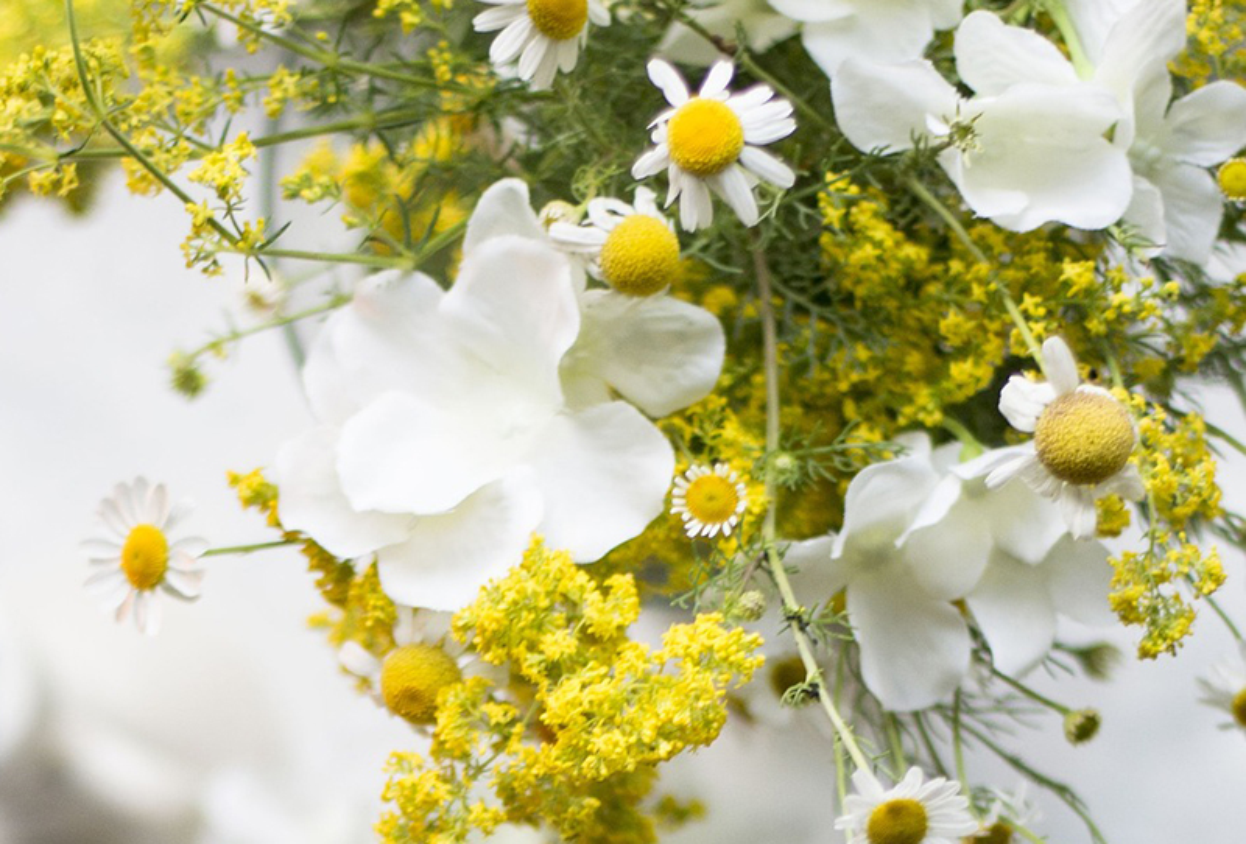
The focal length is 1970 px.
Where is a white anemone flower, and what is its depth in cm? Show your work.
Position in the image: (463, 432)
Edges: (282, 447), (656, 429)
Apparent size = √((656 − 282)² + (447 − 429)²) = 374 px
True size ≈ 3.6 cm
Distance = focal length × true size ÷ apparent size = 1970 × 3.6 ÷ 374 = 19.0 cm
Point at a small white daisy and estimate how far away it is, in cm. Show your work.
Position in the image: (1069, 441)
Edges: (1042, 344), (1094, 534)
Apparent size = √((1094 − 1042)² + (534 − 344)²) = 197 px
True size ≈ 1.7 cm
Distance = focal length × true size ÷ apparent size = 1970 × 1.7 ÷ 197 = 17.0 cm
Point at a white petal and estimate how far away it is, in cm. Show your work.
Position in the image: (461, 547)
Edges: (390, 595), (539, 495)
Apparent size = √((539 − 390)² + (595 − 495)²) = 179 px
True size ≈ 1.7 cm
Distance = focal length × true size ÷ apparent size = 1970 × 1.7 ÷ 179 = 18.7 cm
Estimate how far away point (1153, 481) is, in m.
0.172
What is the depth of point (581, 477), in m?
0.193
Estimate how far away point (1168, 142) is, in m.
0.194
